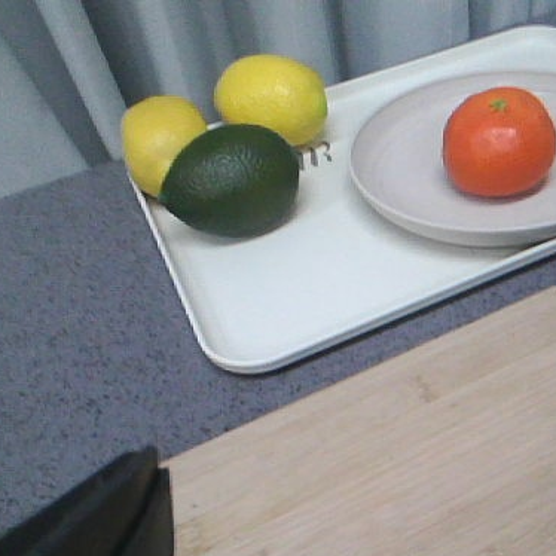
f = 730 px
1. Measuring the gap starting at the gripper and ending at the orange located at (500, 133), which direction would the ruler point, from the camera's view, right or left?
right
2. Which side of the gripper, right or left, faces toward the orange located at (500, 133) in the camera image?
right
